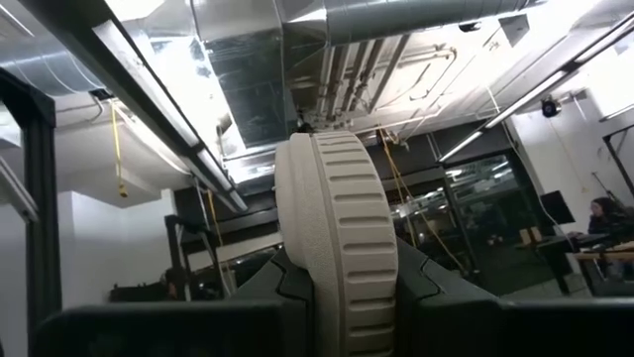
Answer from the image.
Say the depth of point (161, 192). Use a full sentence. As far as I can tell, point (161, 192) is 467 cm from the camera.
From this vantage point, how far off is point (380, 280)? Use a full sentence. Point (380, 280) is at a depth of 7 cm.
Give the depth of point (533, 20) relative to the camera. Use a full sentence. The image puts point (533, 20) at a depth of 269 cm.
ok so point (263, 62) and point (628, 225), which one is further away from the camera in this shot
Use a full sentence. Of the two, point (263, 62) and point (628, 225), the farther is point (628, 225).
Find the distance between point (341, 187) and the camera. Use a full sentence. Along the camera's viewing axis, point (341, 187) is 7 cm out.
If I'm looking through this camera, how far away is point (249, 127)? Use a full sentence. Point (249, 127) lies at roughly 261 cm from the camera.
I'm wondering how far point (161, 192) is from point (249, 127). Use a full sentence. The distance of point (249, 127) from point (161, 192) is about 274 cm.
